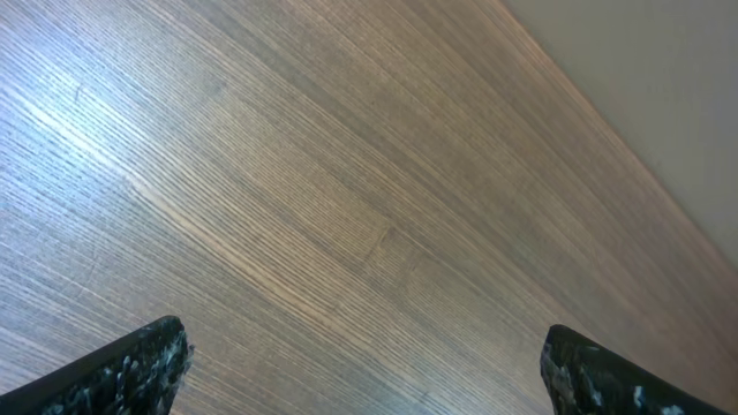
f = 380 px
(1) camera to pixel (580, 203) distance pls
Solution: 405 mm.
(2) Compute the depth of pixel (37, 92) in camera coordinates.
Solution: 223 mm.
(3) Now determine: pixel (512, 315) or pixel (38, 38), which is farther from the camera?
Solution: Pixel (512, 315).
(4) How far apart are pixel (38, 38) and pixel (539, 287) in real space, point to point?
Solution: 432 mm.
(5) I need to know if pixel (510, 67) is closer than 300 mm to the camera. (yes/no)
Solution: No.
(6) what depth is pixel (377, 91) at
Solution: 320 mm.
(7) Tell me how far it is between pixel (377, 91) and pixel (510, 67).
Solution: 165 mm.
